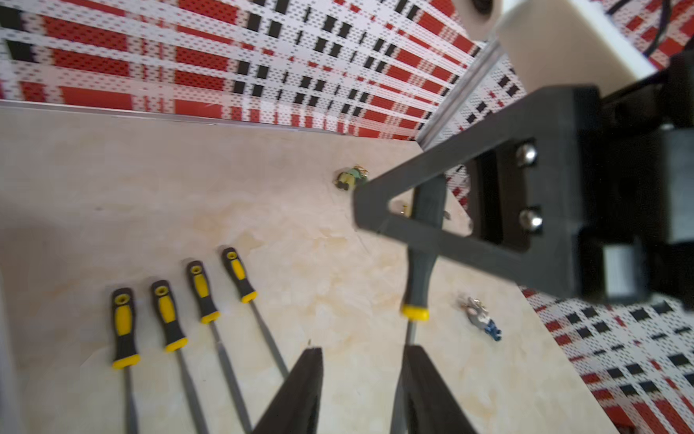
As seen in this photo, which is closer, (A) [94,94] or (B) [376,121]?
(A) [94,94]

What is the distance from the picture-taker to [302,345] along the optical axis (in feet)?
0.985

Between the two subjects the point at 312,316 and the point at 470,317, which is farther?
the point at 470,317

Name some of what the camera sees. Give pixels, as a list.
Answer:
- held file [423, 262]

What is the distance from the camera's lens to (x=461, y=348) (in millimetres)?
404

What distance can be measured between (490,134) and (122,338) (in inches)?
11.66

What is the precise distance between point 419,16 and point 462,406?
58.9 centimetres

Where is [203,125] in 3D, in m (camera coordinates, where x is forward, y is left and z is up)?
(0.411, 0.215, 0.131)

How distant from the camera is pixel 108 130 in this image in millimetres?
336

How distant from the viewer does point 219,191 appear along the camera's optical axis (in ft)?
1.176

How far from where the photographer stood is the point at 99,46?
32.8cm

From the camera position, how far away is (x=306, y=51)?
0.442 m

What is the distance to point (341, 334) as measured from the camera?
0.327 m

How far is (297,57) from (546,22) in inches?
16.48

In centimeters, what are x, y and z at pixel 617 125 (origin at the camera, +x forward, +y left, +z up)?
(8.0, -8.7, 2.8)

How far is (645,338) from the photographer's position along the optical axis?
47.9cm

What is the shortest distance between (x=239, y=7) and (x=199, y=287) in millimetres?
335

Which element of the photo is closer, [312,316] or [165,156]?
[312,316]
